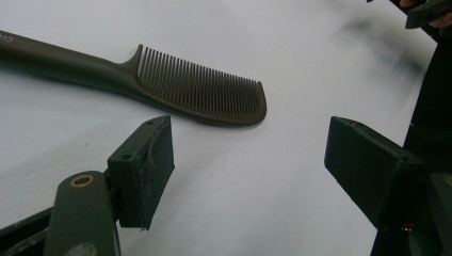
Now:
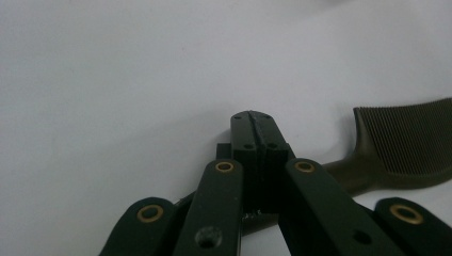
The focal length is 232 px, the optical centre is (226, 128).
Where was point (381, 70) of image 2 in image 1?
[171, 18]
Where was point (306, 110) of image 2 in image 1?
[82, 37]
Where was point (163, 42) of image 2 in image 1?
out of view
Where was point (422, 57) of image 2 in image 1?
[217, 12]
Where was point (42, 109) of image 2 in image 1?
out of view
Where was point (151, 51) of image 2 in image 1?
out of view
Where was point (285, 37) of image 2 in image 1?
out of view
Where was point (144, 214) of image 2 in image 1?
on the gripper
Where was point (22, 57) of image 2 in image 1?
out of view
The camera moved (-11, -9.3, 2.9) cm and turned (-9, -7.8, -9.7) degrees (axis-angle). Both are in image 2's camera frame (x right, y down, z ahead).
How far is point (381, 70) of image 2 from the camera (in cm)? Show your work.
Match in image 1: (171, 18)
Lens distortion: small
Without the rotation = (171, 18) rotated by (9, 7.8, 9.7) degrees = (224, -34)
Shift in x = 224 - 381 = -157 px
Pixels from centre = 224 - 226 = -2 px
Depth = (focal length · move right - pixels from centre · move ahead) / shift = (232 · (-11) - (-2) · 2.9) / (-157) = (-2552 - (-5.8)) / (-157) = -2546.2 / (-157) = 16.2 cm
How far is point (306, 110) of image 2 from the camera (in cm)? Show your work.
Match in image 1: (82, 37)
Lens distortion: small
Without the rotation = (82, 37) rotated by (9, 7.8, 9.7) degrees = (133, -21)
Shift in x = 133 - 306 = -173 px
Pixels from centre = 133 - 226 = -93 px
Depth = (focal length · move right - pixels from centre · move ahead) / shift = (232 · (-11) - (-93) · 2.9) / (-173) = (-2552 - (-269.7)) / (-173) = -2282.3 / (-173) = 13.2 cm
